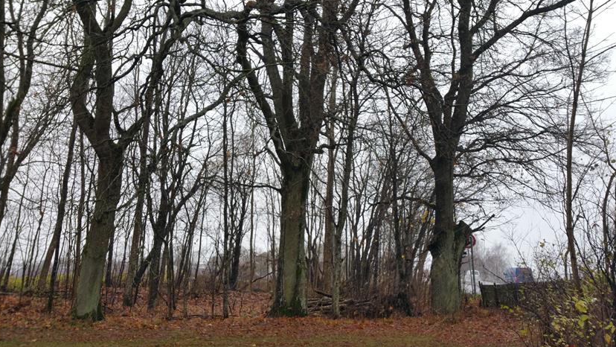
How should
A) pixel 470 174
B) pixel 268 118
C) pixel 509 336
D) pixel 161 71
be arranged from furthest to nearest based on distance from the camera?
pixel 470 174 > pixel 268 118 > pixel 509 336 > pixel 161 71

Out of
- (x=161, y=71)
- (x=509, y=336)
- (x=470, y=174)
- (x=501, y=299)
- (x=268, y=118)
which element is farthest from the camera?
(x=501, y=299)

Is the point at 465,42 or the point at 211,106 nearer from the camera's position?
the point at 211,106

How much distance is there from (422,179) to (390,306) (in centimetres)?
779

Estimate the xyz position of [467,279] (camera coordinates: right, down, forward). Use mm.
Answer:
(12605, 8374, 40708)

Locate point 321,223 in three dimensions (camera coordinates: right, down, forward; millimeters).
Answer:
(716, 2757, 28276)

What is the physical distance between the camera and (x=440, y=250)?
15562mm

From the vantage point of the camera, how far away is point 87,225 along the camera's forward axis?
731 centimetres

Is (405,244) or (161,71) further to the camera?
(405,244)

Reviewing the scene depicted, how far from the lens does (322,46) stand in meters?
7.68

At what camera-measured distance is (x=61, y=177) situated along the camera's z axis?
18.4 m

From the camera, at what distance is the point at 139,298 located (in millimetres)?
19963

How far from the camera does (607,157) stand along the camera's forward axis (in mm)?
4807

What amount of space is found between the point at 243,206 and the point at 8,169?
7.36 metres

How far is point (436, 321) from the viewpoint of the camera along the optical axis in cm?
1343

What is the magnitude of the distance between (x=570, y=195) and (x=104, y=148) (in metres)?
9.49

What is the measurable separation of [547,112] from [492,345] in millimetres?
7264

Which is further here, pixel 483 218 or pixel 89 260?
pixel 483 218

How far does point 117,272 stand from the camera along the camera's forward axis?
24002mm

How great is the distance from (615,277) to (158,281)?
1567 centimetres

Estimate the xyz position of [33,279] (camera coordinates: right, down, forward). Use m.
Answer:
(-10.30, 3.98, 19.31)

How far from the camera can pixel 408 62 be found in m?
8.84

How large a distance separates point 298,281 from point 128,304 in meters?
7.16
